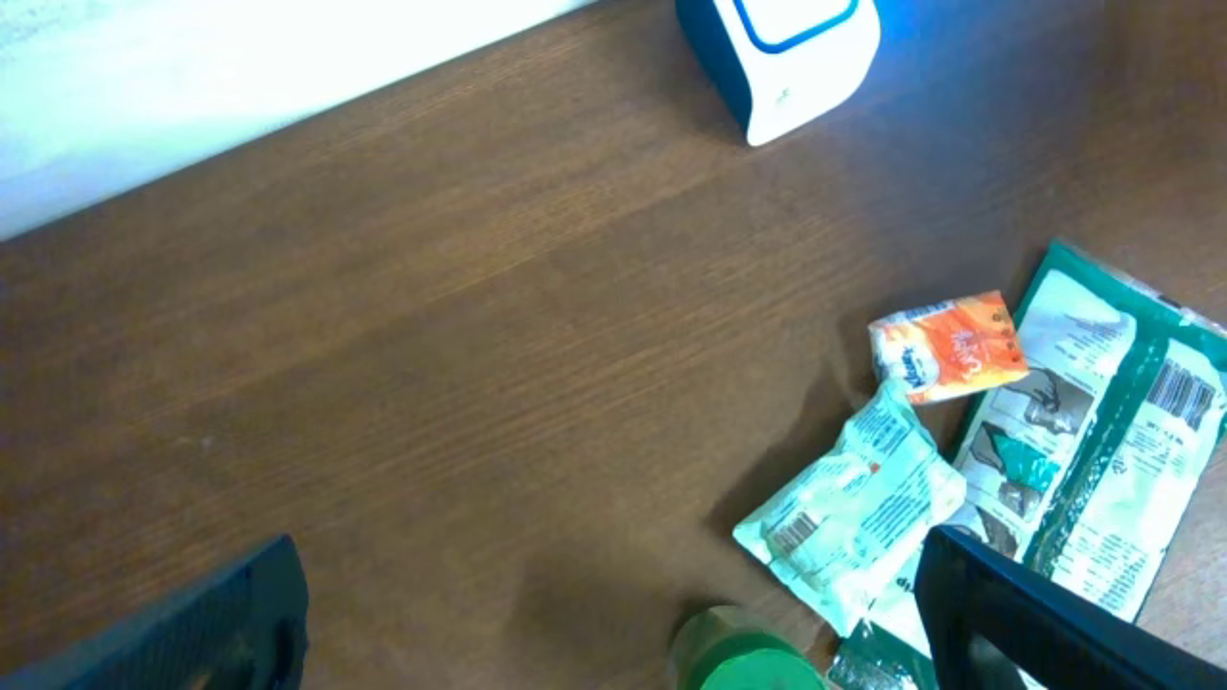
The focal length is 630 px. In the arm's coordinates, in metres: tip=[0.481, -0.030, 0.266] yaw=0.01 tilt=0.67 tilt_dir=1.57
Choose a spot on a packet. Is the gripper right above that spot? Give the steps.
Packet: pixel (836, 529)
Spot straight below the gripper: (609, 504)
Gap right in the image: about 0.125 m
Gap up in the image: about -0.012 m
Image right, in the arm's axes = (cos(yaw), sin(yaw)) = (cos(0.01), sin(0.01)) = (1.000, 0.010)
Image up, in the arm's axes = (-sin(yaw), cos(yaw)) = (-0.010, 1.000)
Move = gap right * image right + gap up * image up = 0.125 * (1.000, 0.010) + (-0.012) * (-0.010, 1.000) = (0.125, -0.011) m
Target = tip + move = (0.481, -0.030) + (0.125, -0.011) = (0.606, -0.041) m
Distance to move = sqrt(0.125^2 + (-0.011)^2) = 0.125 m
Lined up (within 0.02 m)? 0.125 >= 0.02, so no
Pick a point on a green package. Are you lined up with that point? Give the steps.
Green package: pixel (1088, 441)
Spot straight below the gripper: (609, 504)
Gap right in the image: about 0.281 m
Gap up in the image: about 0.037 m
Image right, in the arm's axes = (cos(yaw), sin(yaw)) = (cos(0.01), sin(0.01)) = (1.000, 0.010)
Image up, in the arm's axes = (-sin(yaw), cos(yaw)) = (-0.010, 1.000)
Move = gap right * image right + gap up * image up = 0.281 * (1.000, 0.010) + 0.037 * (-0.010, 1.000) = (0.281, 0.040) m
Target = tip + move = (0.481, -0.030) + (0.281, 0.040) = (0.762, 0.010) m
Distance to move = sqrt(0.281^2 + 0.040^2) = 0.284 m
Lined up (within 0.02 m)? 0.284 >= 0.02, so no
